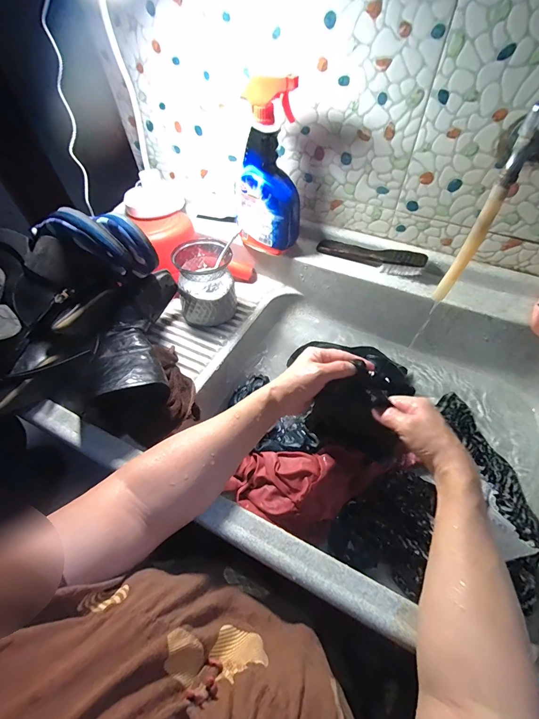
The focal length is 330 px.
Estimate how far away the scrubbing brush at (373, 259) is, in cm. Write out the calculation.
Opposite edges: (316, 251), (424, 266)
Actual size across the view ≈ 20.4 cm
Apparent size = √((424 − 316)² + (266 − 251)²) = 109 px
Distance from the camera = focal length × actual size / apparent size = 330 × 20.4 / 109 = 61.8 cm
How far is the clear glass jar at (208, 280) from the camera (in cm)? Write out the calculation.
Opposite edges: (204, 238), (204, 328)
Actual size across the view ≈ 16.6 cm
Apparent size = 328 − 238 = 90 px
Distance from the camera = focal length × actual size / apparent size = 330 × 16.6 / 90 = 60.9 cm
